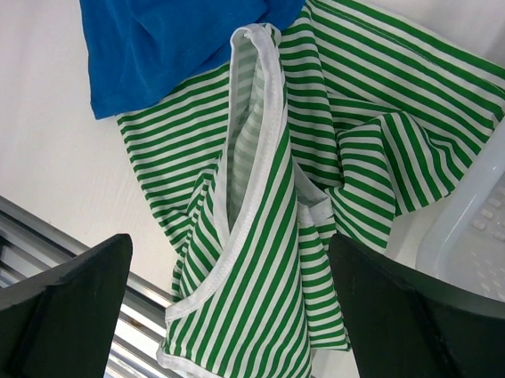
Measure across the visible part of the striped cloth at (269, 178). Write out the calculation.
Physical span ~ 29.4 cm
Edges: (167, 331), (382, 11)
Apparent span = sqrt((382 - 167)**2 + (331 - 11)**2) = 386 px
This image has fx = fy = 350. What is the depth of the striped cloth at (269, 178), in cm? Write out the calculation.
Distance = focal length * physical span / apparent span = 350 * 29.4 / 386 = 26.7 cm
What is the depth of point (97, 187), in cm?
36.0
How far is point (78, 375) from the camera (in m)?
0.100
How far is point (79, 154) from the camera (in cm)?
36.2
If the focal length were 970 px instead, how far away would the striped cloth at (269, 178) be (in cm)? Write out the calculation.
Distance = focal length * physical span / apparent span = 970 * 29.4 / 386 = 73.9 cm
